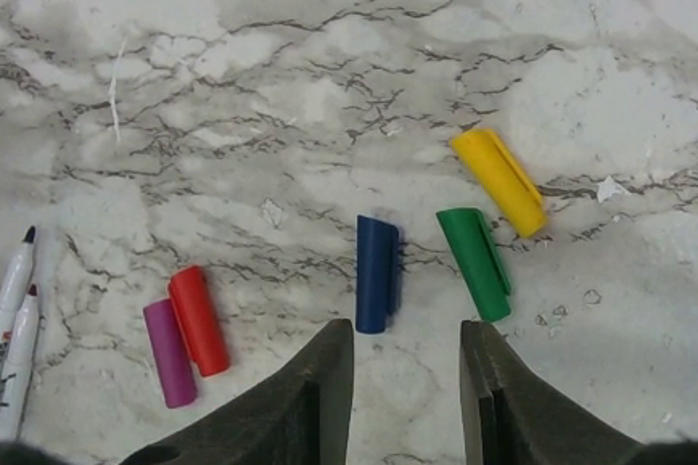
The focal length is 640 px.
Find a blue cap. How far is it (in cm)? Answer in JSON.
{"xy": [377, 235], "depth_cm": 22.1}
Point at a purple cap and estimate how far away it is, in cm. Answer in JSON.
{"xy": [163, 327], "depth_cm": 24.1}
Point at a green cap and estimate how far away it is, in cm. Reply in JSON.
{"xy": [467, 227], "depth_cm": 21.5}
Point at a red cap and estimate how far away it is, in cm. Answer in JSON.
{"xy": [187, 287], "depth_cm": 23.7}
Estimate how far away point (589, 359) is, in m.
0.219
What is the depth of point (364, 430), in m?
0.237
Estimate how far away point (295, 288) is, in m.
0.239
